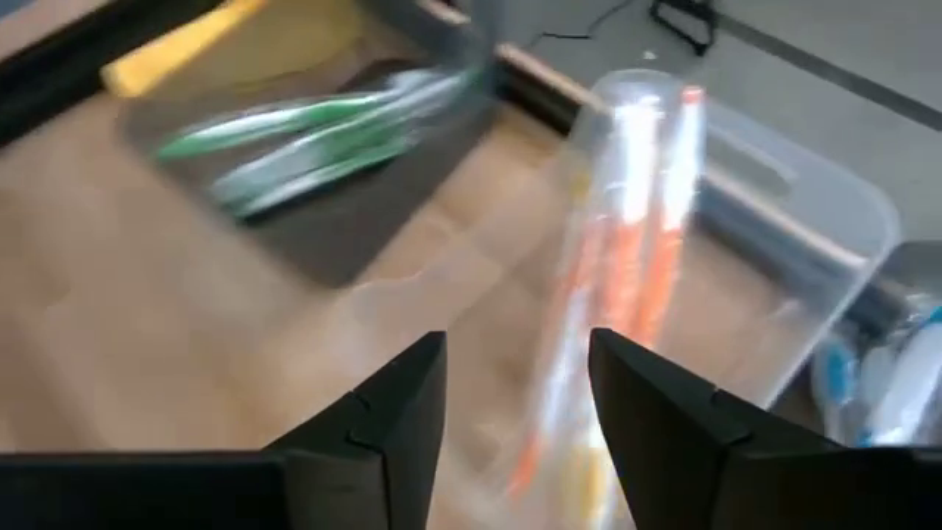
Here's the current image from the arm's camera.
- Is the wrapped orange toothbrush @ column 626, row 280 right of the gripper or left of it?
a. right
b. left
- a
- Please report the left/right offset of the dark bin @ column 368, row 221 from the gripper.
a. 8 cm to the right
b. 8 cm to the left
- b
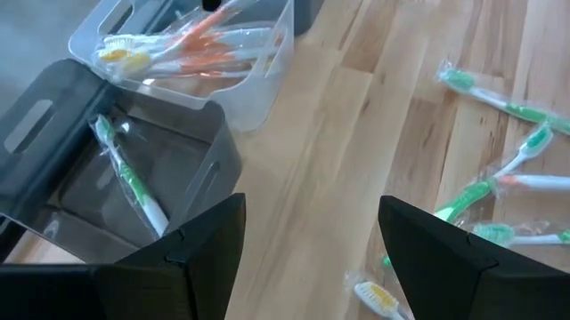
- Is the green toothbrush @ column 129, row 178 right of the gripper or left of it?
a. right
b. left
- b
